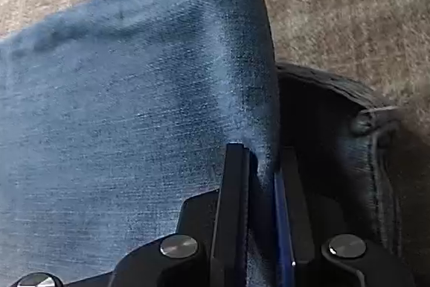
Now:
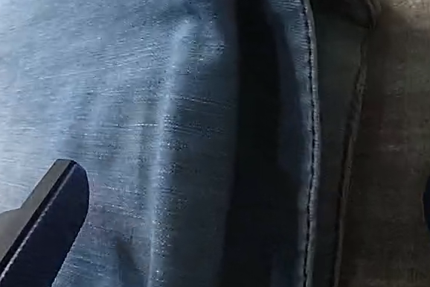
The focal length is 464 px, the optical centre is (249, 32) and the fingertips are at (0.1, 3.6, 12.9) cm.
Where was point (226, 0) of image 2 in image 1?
[284, 155]
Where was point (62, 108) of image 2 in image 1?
[103, 251]
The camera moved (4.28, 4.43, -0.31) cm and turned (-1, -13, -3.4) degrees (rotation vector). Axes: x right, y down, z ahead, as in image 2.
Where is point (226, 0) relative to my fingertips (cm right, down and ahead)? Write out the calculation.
Match in image 1: (284, 155)
Lens distortion: small
Corrected for the turn = (284, 155) rotated by (1, 13, 3.4) degrees = (386, 157)
Disparity in x = 386 - 226 = 160 px
Pixels from centre = 386 - 249 = 137 px
Depth = (focal length * move right - pixels from centre * move ahead) / disparity = (464 * 4.28 - 137 * (-0.31)) / 160 = (1985.92 - (-42.47)) / 160 = 2028.39 / 160 = 12.7 cm
Right of the camera = (x - centre x) * depth / focal length = (226 - 249) * 12.7 / 464 = -0.6 cm
Down from the camera = (y - centre y) * depth / focal length = (0 - 32) * 12.7 / 464 = -0.9 cm
Offset = (right, down, depth) - fingertips = (-0.6, -0.9, 12.7) - (0.1, 3.6, 12.9) = (-0.7, -4.5, -0.2) cm
Would closing now pinch that exact spot? no
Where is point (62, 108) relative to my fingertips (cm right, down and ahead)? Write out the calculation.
Match in image 1: (103, 251)
Lens distortion: significant, but it mostly cancels in the depth
Corrected for the turn = (103, 251) rotated by (1, 13, 3.4) degrees = (202, 226)
Disparity in x = 202 - 62 = 140 px
Pixels from centre = 202 - 249 = -47 px
Depth = (focal length * move right - pixels from centre * move ahead) / disparity = (464 * 4.28 - (-47) * (-0.31)) / 140 = (1985.92 - 14.57) / 140 = 1971.35 / 140 = 14.1 cm
Right of the camera ~ -6.1 cm
Down from the camera ~ 2.5 cm
Offset = (right, down, depth) - fingertips = (-6.1, 2.5, 14.1) - (0.1, 3.6, 12.9) = (-6.2, -1.1, 1.2) cm
Would closing now pinch that exact spot? no
